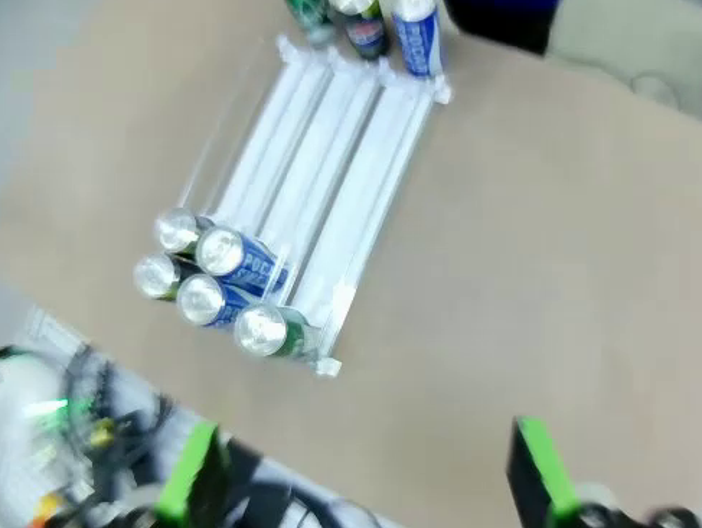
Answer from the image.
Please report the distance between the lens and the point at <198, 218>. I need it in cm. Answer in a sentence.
Relative to the camera, the point at <198, 218> sits at a depth of 55.9 centimetres.
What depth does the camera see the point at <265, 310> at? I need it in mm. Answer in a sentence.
Seen from the camera, the point at <265, 310> lies at a depth of 495 millimetres.
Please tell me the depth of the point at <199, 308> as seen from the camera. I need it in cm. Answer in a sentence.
The z-distance from the camera to the point at <199, 308> is 51.3 centimetres.
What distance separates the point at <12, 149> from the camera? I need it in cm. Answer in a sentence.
The depth of the point at <12, 149> is 203.9 centimetres.
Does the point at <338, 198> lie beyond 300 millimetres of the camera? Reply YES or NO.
YES.
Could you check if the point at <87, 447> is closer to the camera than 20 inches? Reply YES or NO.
NO.
